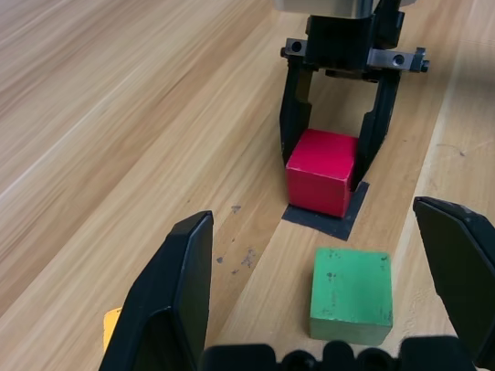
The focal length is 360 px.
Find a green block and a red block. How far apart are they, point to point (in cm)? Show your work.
Green block: at (352, 282), depth ≈ 19.1 cm
Red block: at (320, 165), depth ≈ 23.4 cm
Difference in the image plane ≈ 6.7 cm
Depth difference = 23.4 - 19.1 = 4.3 cm
Straight-line distance = sqrt(difference in the image plane^2 + depth difference^2) = sqrt(6.7^2 + 4.3^2) = 8.0 cm
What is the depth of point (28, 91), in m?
0.375
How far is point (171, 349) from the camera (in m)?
0.081
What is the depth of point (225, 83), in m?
0.360
